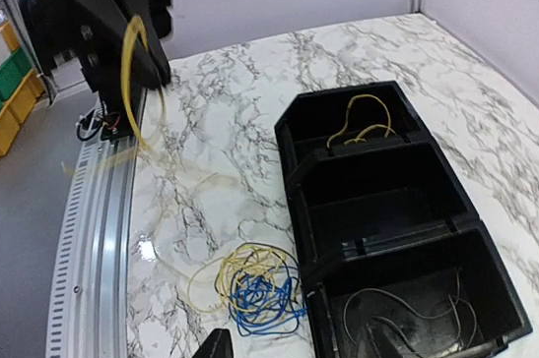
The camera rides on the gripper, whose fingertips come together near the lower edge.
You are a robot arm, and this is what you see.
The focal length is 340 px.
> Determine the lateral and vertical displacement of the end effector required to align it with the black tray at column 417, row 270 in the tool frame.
Shift 12.7 cm to the right and 14.3 cm down.
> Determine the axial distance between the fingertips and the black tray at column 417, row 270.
Roughly 18.2 cm.
